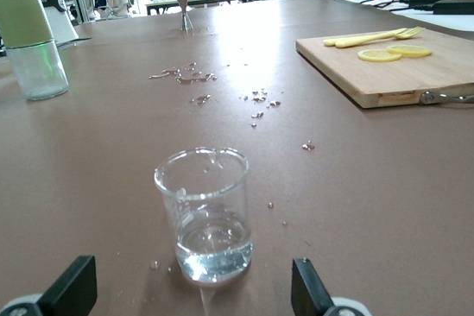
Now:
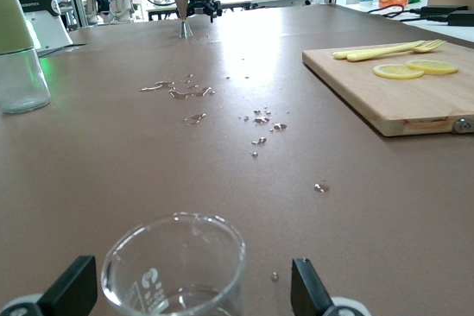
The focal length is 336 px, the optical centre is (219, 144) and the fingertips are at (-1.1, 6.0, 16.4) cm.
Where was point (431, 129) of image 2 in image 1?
[401, 101]
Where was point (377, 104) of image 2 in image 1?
[358, 82]
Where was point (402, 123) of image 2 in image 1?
[377, 96]
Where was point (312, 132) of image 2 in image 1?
[302, 107]
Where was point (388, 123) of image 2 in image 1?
[365, 96]
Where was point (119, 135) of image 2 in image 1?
[135, 115]
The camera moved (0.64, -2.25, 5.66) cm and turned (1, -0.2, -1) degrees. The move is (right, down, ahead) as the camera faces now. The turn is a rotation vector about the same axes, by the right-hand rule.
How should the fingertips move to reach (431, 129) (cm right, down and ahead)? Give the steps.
Same point in image 1: (401, 101)
Lens distortion: small
Without the rotation = (401, 101) rotated by (-1, 0.2, 1) degrees = (403, 110)
Shift in x = 403 - 431 = -28 px
Pixels from centre = 403 - 219 = 184 px
Depth = (focal length * move right - pixels from centre * move ahead) / shift = (336 * 0.64 - 184 * 5.66) / (-28) = (215.04 - 1041.44) / (-28) = -826.4 / (-28) = 29.5 cm
Right of the camera: about 18.9 cm
Down from the camera: about -1.3 cm
From the fingertips = (right, down, depth) - fingertips = (18.9, -1.3, 29.5) - (-1.1, 6.0, 16.4) = (20.0, -7.3, 13.1) cm
Between the fingers? no
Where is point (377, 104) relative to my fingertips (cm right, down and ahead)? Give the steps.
Same point in image 1: (358, 82)
Lens distortion: small
Without the rotation = (358, 82) rotated by (-1, 0.2, 1) degrees = (360, 90)
Shift in x = 360 - 377 = -17 px
Pixels from centre = 360 - 219 = 141 px
Depth = (focal length * move right - pixels from centre * move ahead) / shift = (336 * 0.64 - 141 * 5.66) / (-17) = (215.04 - 798.06) / (-17) = -583.02 / (-17) = 34.3 cm
Right of the camera: about 16.4 cm
Down from the camera: about -4.1 cm
From the fingertips = (right, down, depth) - fingertips = (16.4, -4.1, 34.3) - (-1.1, 6.0, 16.4) = (17.5, -10.1, 17.9) cm
Between the fingers? no
